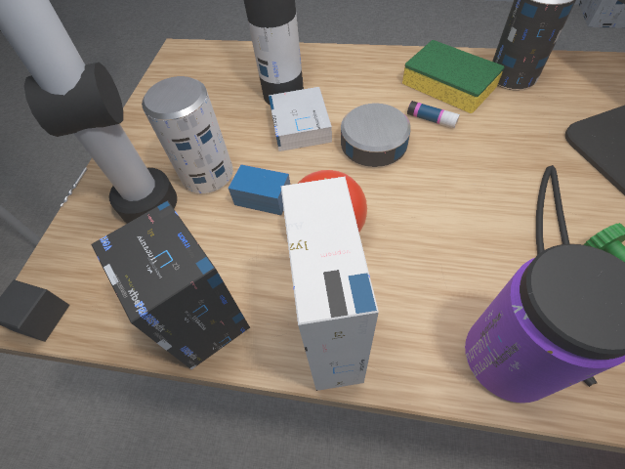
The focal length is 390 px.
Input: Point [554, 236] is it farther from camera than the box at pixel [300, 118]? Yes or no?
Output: no
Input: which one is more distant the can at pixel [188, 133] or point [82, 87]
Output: The farther one is the can at pixel [188, 133].
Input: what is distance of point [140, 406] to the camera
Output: Depth: 1.192 m.
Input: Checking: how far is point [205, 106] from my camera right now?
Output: Close to 0.391 m.
